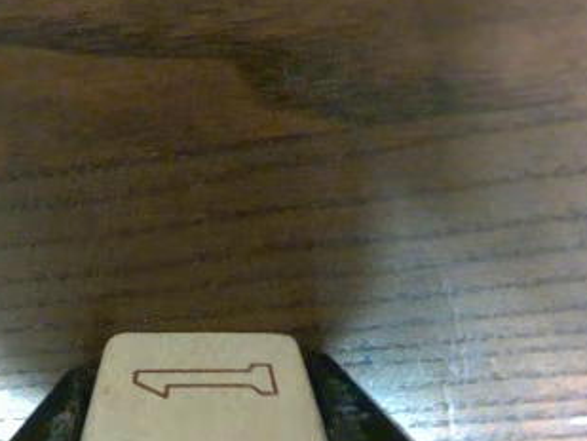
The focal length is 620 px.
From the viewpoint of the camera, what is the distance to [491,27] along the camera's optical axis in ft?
0.281

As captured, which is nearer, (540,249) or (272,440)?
(272,440)

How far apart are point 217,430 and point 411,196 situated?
42mm

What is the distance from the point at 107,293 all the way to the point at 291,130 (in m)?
0.037

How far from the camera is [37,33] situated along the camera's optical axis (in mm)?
76

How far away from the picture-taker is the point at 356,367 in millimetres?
101

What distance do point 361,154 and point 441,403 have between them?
4.4 centimetres

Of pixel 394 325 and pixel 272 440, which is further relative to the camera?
pixel 394 325

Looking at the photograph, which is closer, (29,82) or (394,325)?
(29,82)

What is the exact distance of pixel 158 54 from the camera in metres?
0.080

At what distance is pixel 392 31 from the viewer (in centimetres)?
8.4

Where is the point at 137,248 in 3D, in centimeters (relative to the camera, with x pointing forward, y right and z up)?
(8.9, -2.3, -0.4)

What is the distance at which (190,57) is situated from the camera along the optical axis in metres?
0.081

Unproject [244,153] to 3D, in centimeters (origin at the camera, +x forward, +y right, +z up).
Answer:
(8.6, -0.7, 0.9)

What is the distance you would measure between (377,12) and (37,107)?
0.047 metres

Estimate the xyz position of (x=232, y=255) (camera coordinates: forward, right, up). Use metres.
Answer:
(0.091, -0.009, -0.005)

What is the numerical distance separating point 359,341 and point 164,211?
0.120 feet

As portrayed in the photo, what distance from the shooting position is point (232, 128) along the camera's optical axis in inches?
3.34

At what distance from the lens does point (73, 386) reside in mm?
83

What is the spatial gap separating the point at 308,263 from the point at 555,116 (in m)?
0.039

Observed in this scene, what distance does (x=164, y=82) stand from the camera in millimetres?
81
